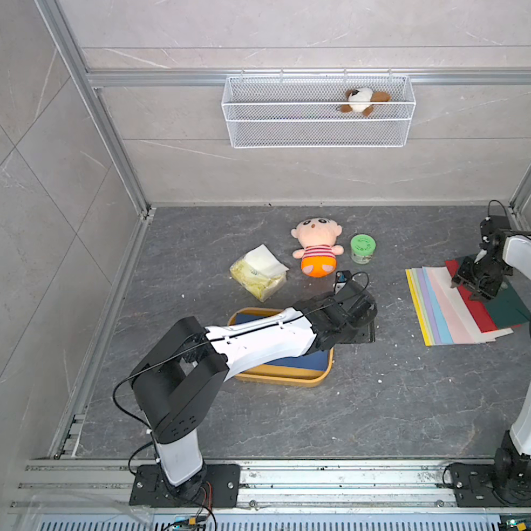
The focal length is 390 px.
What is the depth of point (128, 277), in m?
1.089
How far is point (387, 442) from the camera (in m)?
0.803
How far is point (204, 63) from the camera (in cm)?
92.4
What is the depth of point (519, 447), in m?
0.650
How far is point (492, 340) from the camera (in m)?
0.943
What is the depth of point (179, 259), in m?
1.100
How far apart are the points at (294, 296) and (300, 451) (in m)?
0.361
